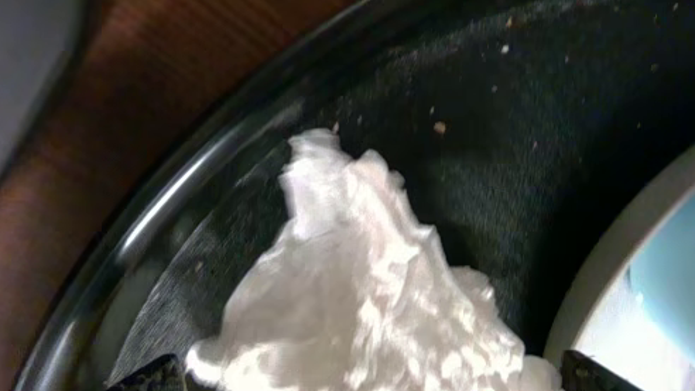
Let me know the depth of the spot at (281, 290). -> 11.0 cm
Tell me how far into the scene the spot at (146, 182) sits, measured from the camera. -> 10.1 cm
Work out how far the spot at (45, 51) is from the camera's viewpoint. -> 9.6 cm
